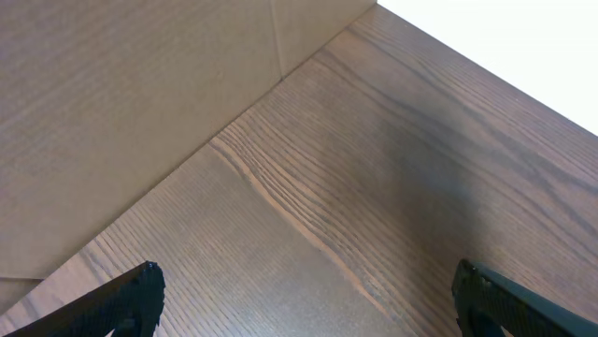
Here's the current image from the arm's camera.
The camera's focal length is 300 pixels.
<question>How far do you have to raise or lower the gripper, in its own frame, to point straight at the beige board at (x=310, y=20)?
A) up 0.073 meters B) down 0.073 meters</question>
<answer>A</answer>
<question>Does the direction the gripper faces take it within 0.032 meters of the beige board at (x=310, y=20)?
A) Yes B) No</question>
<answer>B</answer>
